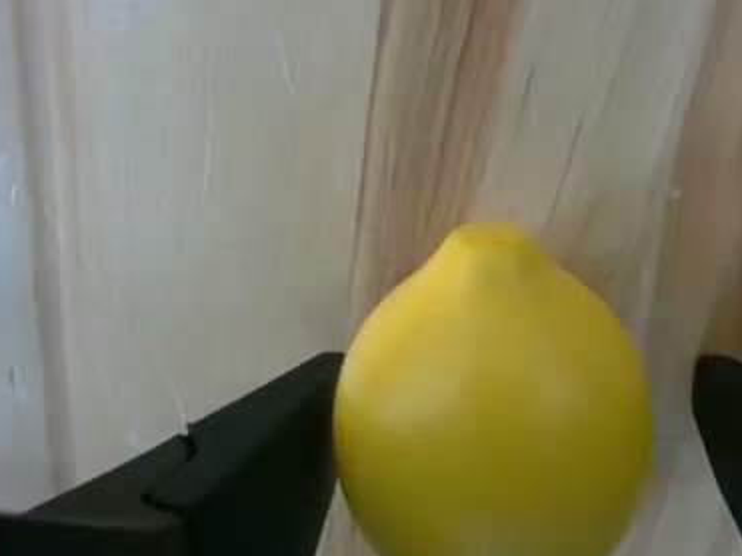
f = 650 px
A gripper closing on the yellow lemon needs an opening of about 4.9 cm.
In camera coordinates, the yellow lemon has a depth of 8.7 cm.
